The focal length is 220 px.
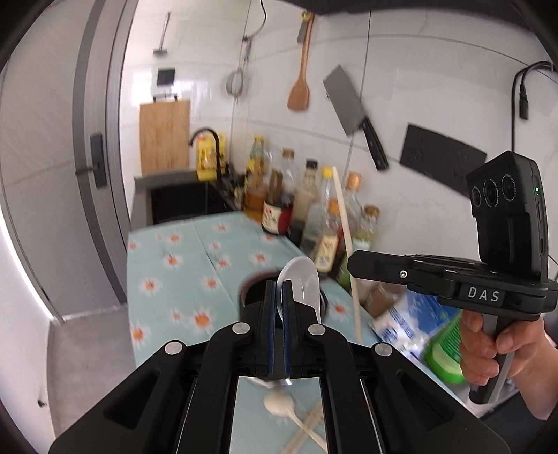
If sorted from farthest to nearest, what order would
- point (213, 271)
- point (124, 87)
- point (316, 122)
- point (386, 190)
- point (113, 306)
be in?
point (113, 306), point (124, 87), point (316, 122), point (213, 271), point (386, 190)

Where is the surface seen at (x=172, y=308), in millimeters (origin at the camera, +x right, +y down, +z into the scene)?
(-215, 151, 375)

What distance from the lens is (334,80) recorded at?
0.428 meters

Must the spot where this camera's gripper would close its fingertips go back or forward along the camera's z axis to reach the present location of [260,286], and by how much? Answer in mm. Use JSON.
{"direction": "forward", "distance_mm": 140}

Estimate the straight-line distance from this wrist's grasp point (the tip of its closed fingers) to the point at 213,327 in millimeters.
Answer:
295

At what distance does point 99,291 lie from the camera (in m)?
1.018

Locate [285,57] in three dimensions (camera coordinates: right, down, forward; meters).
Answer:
(0.018, -0.608, 0.564)

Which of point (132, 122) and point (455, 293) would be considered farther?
point (132, 122)

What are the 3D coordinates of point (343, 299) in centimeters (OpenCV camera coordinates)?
(14.4, 14.9, 46.0)

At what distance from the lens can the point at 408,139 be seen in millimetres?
334

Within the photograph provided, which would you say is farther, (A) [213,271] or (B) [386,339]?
(A) [213,271]

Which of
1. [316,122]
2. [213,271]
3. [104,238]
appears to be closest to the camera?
[213,271]

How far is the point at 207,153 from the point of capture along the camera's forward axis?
973 mm

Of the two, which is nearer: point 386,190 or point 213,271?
point 386,190

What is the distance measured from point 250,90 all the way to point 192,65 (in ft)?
1.108

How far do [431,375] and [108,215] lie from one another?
1419 mm

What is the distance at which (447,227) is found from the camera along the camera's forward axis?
1.021 ft

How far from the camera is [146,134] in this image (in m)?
0.792

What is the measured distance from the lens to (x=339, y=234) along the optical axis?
466 millimetres

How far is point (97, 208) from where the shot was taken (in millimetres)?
829

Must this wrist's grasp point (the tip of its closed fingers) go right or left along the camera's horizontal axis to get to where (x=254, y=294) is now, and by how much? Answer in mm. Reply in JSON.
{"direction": "left", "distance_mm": 33}

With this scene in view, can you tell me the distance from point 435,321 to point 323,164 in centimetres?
46.9

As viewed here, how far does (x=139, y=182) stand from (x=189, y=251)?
642mm

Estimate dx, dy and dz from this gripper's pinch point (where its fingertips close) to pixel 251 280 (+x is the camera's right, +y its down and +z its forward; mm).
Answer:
(-36, 25, 135)

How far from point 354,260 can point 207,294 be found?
368 mm

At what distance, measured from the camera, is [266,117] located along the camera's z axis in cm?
73.9

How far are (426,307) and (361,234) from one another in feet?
0.671
